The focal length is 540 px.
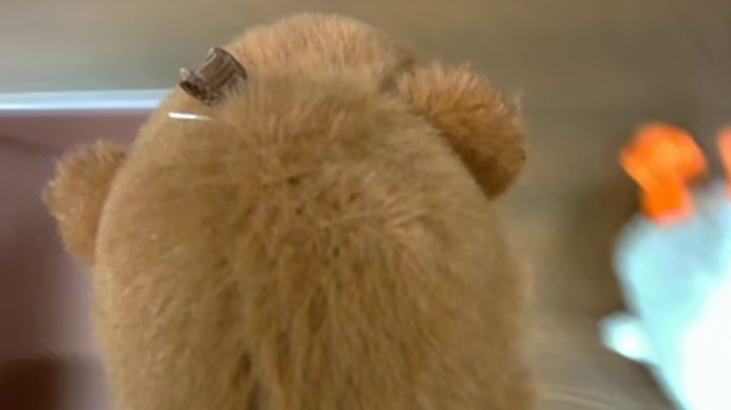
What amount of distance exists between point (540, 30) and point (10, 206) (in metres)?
0.321

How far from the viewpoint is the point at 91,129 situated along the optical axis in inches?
10.44

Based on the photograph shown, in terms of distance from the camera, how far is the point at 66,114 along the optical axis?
0.245 meters

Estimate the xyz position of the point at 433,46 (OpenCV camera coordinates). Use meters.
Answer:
(0.039, -0.090, 0.312)

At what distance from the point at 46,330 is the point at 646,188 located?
1.140 ft

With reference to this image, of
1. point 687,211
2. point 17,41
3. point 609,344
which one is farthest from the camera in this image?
point 17,41

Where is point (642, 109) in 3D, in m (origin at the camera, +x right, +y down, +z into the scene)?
(0.150, -0.051, 0.297)

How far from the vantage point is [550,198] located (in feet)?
0.968

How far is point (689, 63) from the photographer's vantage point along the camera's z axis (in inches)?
11.70

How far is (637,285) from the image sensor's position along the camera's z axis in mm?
250

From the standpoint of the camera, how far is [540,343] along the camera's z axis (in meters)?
0.286

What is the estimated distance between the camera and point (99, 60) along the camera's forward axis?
331 mm

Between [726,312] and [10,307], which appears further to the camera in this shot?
[10,307]

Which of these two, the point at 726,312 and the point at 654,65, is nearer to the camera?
the point at 726,312

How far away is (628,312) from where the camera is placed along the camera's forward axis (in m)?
0.284

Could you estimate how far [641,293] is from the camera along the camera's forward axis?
0.248 meters

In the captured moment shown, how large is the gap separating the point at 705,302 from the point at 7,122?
1.100 feet

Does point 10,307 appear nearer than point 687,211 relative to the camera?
No

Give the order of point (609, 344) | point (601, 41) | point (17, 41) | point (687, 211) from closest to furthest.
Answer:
point (687, 211) → point (609, 344) → point (601, 41) → point (17, 41)

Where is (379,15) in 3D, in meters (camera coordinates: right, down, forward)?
(0.008, -0.110, 0.317)

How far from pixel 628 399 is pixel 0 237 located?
1.172 feet

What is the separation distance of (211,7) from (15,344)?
0.235 meters

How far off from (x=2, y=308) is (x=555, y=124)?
0.331 metres
